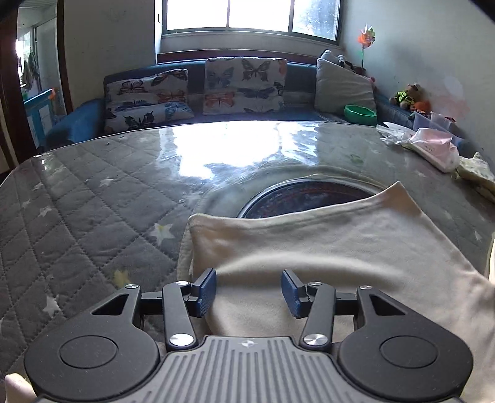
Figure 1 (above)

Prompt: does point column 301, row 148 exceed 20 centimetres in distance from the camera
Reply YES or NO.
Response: YES

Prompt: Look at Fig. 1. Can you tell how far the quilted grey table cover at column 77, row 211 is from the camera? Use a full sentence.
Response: The picture puts the quilted grey table cover at column 77, row 211 at a depth of 22 centimetres.

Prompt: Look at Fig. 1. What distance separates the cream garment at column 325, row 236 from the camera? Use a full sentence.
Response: The z-distance from the camera to the cream garment at column 325, row 236 is 21 centimetres.

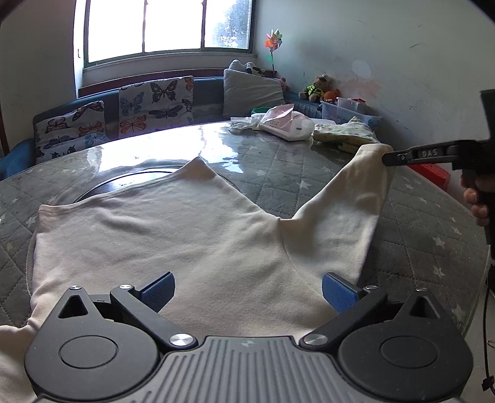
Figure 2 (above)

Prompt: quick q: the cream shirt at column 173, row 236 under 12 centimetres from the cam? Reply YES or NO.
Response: NO

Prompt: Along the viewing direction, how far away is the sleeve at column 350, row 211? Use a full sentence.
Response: The camera depth at the sleeve at column 350, row 211 is 27 centimetres.

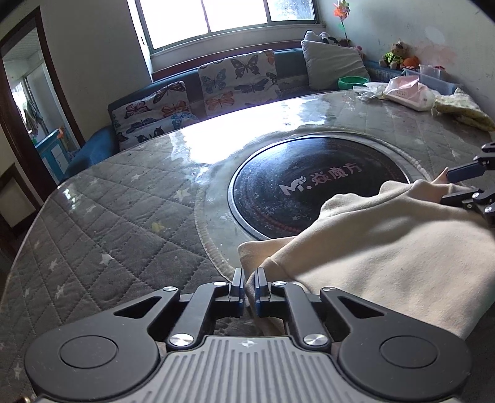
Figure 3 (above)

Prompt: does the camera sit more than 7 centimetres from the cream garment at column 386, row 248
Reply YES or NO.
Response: YES

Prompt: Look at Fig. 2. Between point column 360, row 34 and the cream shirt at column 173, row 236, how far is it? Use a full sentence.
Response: The estimated distance from point column 360, row 34 to the cream shirt at column 173, row 236 is 206 centimetres.

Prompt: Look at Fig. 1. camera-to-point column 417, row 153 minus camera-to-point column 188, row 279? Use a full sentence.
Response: From the camera, point column 417, row 153 is more distant than point column 188, row 279 by 25 centimetres.

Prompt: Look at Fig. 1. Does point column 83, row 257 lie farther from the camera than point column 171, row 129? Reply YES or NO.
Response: NO

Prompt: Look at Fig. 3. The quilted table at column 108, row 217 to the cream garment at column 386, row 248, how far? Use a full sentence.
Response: The Euclidean distance from the quilted table at column 108, row 217 to the cream garment at column 386, row 248 measures 35 centimetres.

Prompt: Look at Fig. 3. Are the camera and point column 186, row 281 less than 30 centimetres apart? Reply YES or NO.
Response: YES

